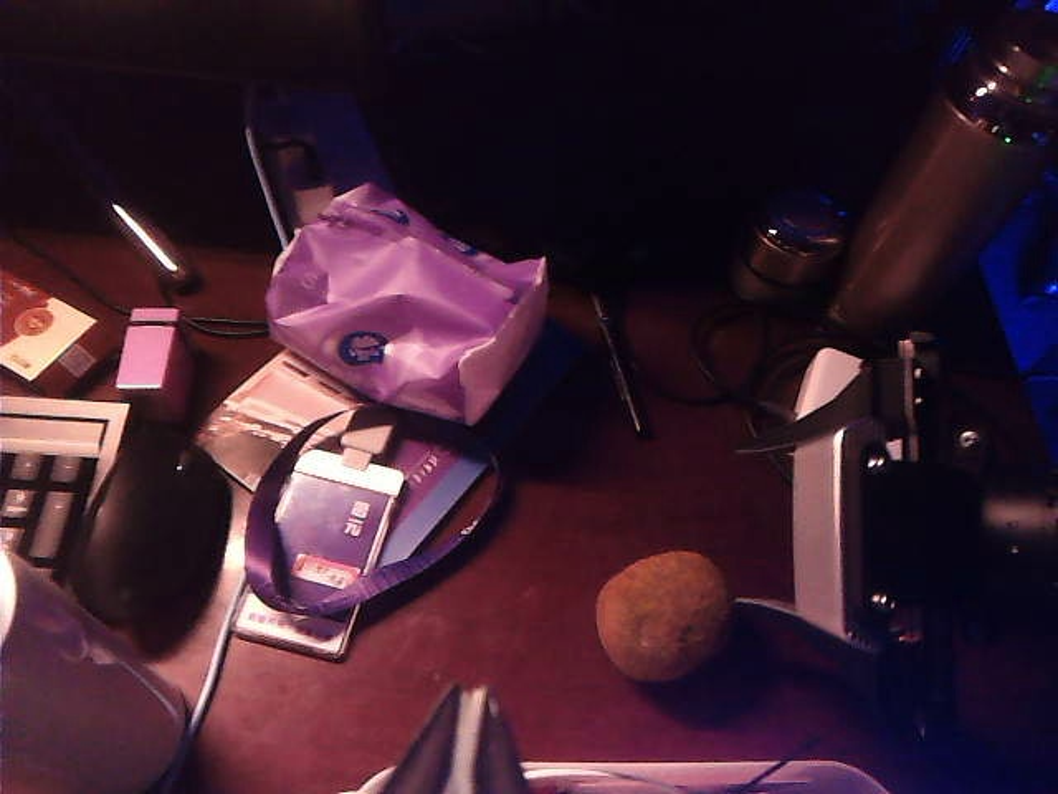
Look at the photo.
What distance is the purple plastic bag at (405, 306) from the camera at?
About 15.9 inches from the camera.
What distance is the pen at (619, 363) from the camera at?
About 19.6 inches from the camera.
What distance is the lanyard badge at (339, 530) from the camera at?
About 16.3 inches from the camera.
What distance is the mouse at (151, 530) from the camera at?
About 14.7 inches from the camera.
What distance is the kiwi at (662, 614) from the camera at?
About 14.3 inches from the camera.
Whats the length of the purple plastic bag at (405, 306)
Around 5.8 inches long.
